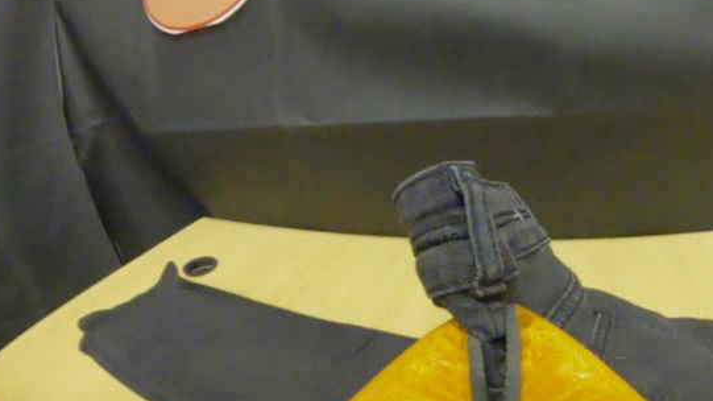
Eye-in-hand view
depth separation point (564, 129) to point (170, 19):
135 mm.
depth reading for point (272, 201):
658 mm.
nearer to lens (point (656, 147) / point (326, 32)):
Point (656, 147).
